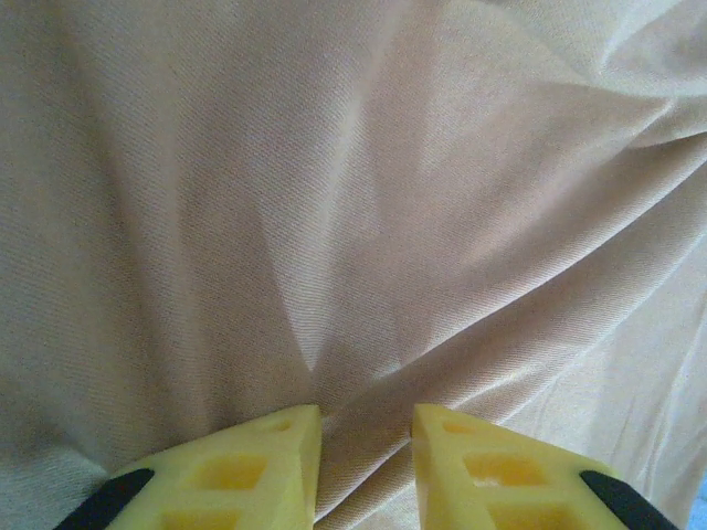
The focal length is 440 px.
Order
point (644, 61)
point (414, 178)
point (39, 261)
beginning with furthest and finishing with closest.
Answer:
point (644, 61), point (414, 178), point (39, 261)

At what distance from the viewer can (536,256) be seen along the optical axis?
0.112m

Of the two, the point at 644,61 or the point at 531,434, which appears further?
the point at 531,434

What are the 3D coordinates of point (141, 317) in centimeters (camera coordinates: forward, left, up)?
(7.0, 3.5, -0.8)

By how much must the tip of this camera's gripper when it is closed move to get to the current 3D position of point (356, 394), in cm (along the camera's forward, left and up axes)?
(0.2, 0.2, 0.7)

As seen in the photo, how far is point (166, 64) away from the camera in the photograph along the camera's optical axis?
0.202ft

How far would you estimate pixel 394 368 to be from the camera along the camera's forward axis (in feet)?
0.325

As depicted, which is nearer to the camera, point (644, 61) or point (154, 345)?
point (154, 345)

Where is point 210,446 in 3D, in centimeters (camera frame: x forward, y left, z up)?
(7.1, 2.5, -3.0)

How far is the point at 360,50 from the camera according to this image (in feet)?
0.247

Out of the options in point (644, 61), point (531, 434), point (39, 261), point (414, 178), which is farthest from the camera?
point (531, 434)

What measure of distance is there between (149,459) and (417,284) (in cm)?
6.1

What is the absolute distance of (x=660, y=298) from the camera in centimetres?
15.3

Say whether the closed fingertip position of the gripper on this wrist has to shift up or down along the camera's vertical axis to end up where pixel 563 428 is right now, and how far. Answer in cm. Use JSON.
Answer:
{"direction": "down", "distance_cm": 2.1}

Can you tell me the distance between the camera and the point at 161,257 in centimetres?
6.9

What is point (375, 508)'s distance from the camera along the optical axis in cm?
9.6

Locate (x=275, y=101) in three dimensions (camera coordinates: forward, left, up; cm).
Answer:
(7.1, 1.4, 2.7)

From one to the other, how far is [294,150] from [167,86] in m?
0.022

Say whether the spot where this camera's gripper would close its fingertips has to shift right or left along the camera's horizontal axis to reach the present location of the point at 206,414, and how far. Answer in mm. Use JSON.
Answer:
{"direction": "left", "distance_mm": 30}

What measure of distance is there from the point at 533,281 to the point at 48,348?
0.342 feet

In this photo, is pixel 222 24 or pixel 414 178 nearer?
pixel 222 24

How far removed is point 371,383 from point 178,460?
0.043 meters

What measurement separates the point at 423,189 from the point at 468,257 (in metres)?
0.022

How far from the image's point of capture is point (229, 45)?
65 millimetres

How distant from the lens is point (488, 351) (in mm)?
111

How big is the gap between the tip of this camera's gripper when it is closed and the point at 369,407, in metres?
0.005

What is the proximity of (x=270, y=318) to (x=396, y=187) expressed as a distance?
3.6cm
